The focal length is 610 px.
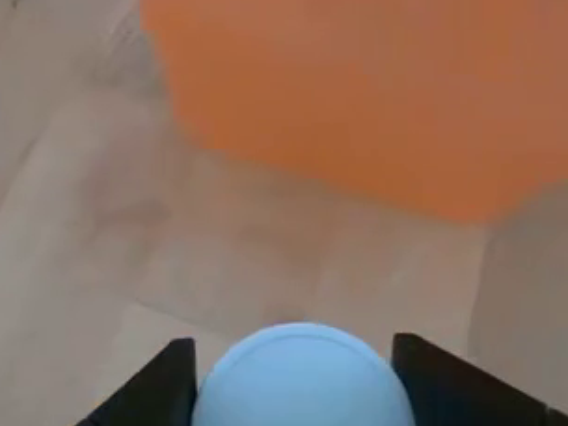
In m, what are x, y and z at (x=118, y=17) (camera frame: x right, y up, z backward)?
(-0.057, 0.067, -0.207)

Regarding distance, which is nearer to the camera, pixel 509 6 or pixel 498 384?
pixel 498 384

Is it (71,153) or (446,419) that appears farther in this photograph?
(71,153)

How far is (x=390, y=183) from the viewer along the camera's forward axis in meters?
0.19

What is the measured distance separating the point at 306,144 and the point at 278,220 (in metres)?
0.03

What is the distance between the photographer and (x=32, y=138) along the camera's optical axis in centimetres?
18.2

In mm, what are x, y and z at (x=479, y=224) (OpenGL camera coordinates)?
(60, -4, -194)

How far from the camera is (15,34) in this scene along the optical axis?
7.79 inches

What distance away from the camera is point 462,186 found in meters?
0.20

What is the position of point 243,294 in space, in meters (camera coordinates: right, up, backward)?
(-0.012, -0.023, -0.170)

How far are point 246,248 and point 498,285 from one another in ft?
0.25

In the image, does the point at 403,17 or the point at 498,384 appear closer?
the point at 498,384

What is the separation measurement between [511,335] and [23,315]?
5.46 inches

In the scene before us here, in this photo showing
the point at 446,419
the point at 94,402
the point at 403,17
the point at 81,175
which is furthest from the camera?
the point at 403,17

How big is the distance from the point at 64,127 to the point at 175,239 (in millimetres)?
52

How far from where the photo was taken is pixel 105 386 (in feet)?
0.50

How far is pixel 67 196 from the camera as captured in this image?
0.574 feet

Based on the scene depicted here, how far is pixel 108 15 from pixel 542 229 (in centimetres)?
16.0

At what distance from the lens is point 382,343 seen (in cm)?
17.1

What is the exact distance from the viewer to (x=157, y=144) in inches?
7.39

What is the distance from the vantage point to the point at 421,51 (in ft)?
0.72

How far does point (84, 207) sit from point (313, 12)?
109mm

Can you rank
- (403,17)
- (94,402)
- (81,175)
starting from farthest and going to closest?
(403,17)
(81,175)
(94,402)
